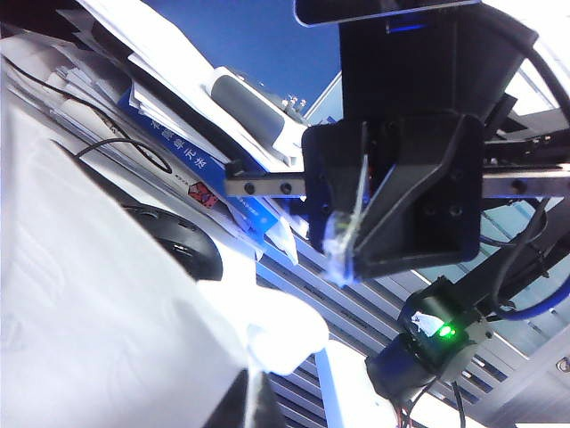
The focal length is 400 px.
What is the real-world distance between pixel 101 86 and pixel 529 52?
1.389 ft

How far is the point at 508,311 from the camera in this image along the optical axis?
418mm

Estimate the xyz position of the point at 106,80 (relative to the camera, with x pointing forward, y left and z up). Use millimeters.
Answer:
(463, 212, 153)

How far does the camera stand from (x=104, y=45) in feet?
1.405

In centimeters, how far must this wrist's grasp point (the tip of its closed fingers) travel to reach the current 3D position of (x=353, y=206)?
6.1

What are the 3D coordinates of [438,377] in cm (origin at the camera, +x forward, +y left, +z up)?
(42.9, -15.4, -17.1)

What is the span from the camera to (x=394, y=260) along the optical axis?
0.134 m

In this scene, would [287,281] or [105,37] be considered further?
[287,281]

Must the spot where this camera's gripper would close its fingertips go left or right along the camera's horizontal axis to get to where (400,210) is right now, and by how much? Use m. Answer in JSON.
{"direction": "right", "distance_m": 0.045}

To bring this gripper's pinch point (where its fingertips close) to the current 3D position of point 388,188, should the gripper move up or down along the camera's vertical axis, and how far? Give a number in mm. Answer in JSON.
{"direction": "up", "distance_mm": 47}

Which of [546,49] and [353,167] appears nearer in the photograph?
[353,167]

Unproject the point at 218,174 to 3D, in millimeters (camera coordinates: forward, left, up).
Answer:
(485, 89, 49)

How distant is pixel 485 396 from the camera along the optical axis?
1.118m

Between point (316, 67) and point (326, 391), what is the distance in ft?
1.646

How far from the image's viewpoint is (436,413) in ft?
1.632

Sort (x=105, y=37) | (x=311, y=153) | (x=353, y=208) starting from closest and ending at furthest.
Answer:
(x=353, y=208)
(x=311, y=153)
(x=105, y=37)

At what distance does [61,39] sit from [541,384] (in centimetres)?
135.7

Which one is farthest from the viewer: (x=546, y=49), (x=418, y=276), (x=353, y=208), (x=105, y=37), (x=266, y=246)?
(x=418, y=276)

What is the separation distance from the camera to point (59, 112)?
0.435 m

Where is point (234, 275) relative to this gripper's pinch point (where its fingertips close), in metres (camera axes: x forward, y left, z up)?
(0.357, 0.056, -0.030)

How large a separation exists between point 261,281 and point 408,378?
0.490 metres

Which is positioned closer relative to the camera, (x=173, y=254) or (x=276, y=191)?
(x=276, y=191)

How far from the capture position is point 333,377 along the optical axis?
442mm

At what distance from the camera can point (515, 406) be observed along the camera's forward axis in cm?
115.1

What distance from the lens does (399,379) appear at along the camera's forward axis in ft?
1.498

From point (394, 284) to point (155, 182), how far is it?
642 millimetres

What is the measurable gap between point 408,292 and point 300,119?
58.3cm
